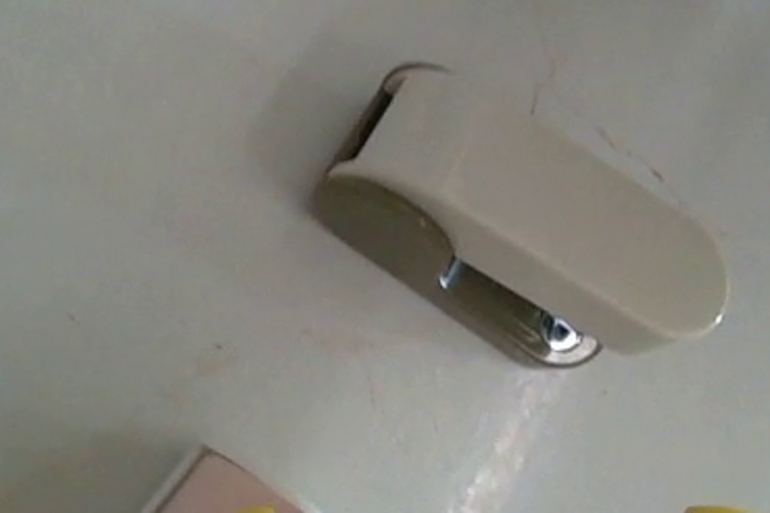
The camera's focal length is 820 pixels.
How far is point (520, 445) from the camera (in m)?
0.159
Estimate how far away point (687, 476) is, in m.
0.178
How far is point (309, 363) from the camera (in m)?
0.141
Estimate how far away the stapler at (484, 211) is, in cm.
13.3
